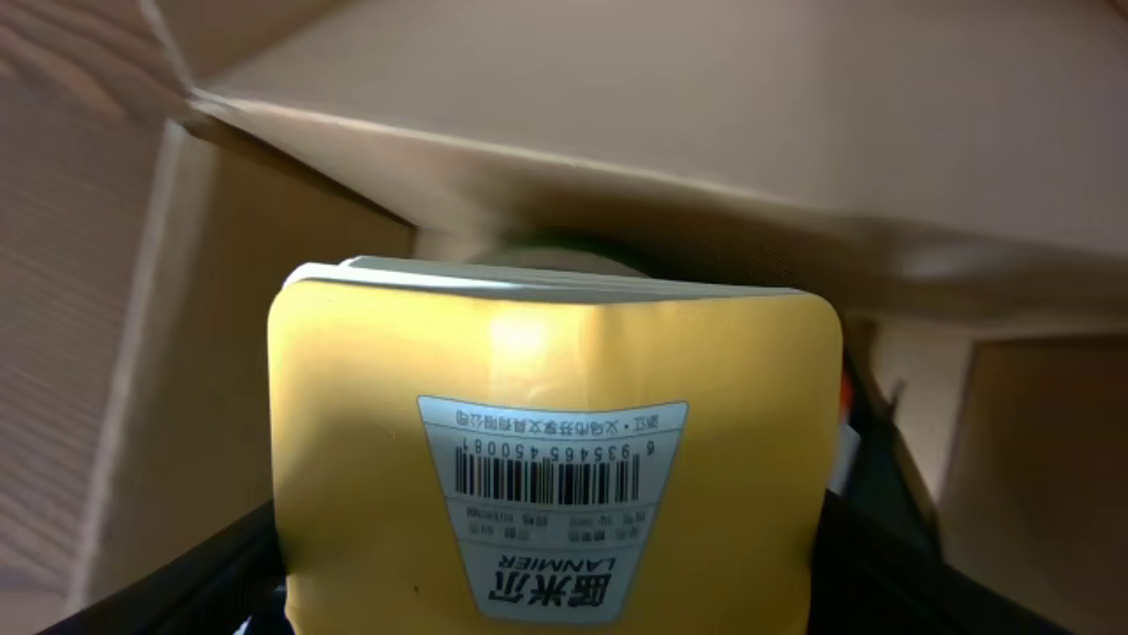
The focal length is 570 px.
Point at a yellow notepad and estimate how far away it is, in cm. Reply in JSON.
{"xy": [554, 429], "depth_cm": 6.7}
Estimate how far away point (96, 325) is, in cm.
23.0
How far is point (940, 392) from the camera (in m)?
0.173
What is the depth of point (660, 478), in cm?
7.1
